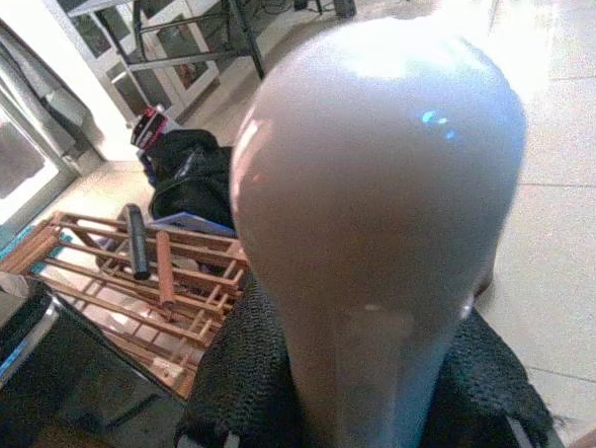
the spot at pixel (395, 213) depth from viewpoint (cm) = 5.9
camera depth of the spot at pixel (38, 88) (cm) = 166.7
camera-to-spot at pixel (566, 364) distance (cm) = 76.0
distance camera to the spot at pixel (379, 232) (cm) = 6.0
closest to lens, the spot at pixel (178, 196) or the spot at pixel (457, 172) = spot at pixel (457, 172)
